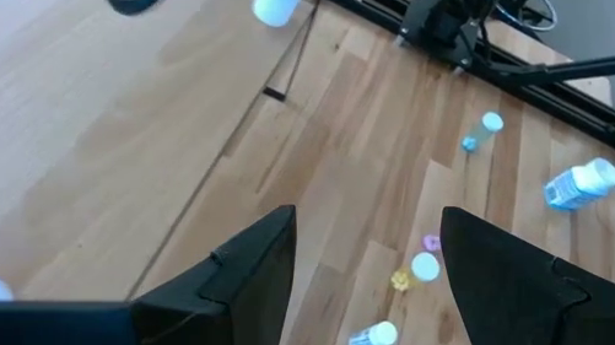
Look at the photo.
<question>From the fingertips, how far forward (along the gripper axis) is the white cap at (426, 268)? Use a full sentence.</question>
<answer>The along-axis distance from the fingertips to the white cap at (426, 268) works out to 0.224 meters.</answer>
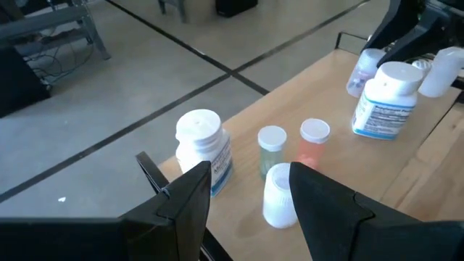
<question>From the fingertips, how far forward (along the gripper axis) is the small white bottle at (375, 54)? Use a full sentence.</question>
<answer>The along-axis distance from the fingertips to the small white bottle at (375, 54) works out to 0.221 meters.</answer>
